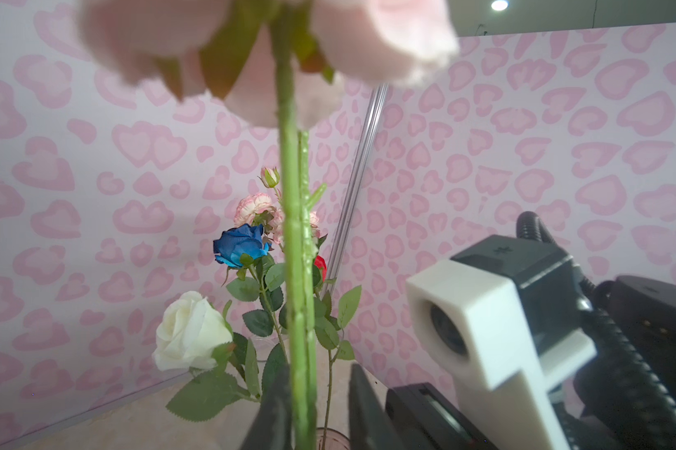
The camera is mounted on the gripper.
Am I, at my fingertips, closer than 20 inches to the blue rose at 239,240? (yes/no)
yes
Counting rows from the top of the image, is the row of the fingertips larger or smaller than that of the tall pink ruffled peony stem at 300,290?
The row number is larger for the fingertips.
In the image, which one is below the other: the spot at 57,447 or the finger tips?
In the image, the spot at 57,447 is below the finger tips.
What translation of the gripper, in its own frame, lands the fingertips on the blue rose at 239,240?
Shift 3.6 inches to the left, 3.2 inches down and 8.9 inches forward.
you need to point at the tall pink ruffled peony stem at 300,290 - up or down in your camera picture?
Nudge it up.
